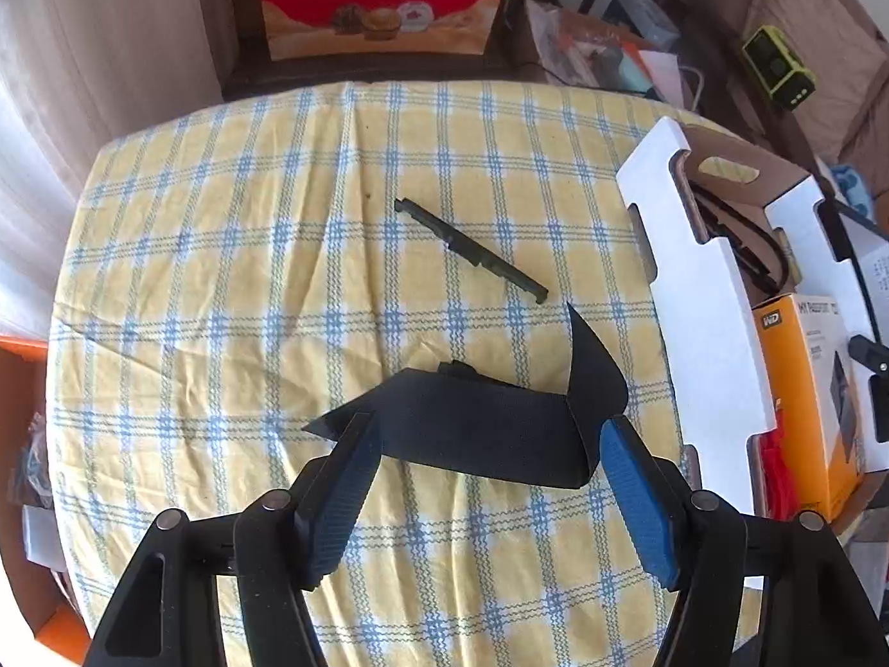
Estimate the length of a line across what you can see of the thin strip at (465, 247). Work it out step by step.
Physical size ≈ 9.2 cm
Opposite edges: (395, 200), (545, 300)
Size in pixels = √((545 - 395)² + (300 - 200)²) = 180 px
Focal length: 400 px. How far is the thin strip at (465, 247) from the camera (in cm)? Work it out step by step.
Distance = focal length × physical size / size in pixels = 400 × 9.2 / 180 = 20.4 cm
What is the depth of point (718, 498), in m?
0.071
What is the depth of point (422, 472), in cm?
15.9
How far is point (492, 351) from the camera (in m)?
0.185
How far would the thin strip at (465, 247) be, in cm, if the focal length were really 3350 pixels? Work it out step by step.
Distance = focal length × physical size / size in pixels = 3350 × 9.2 / 180 = 171.2 cm
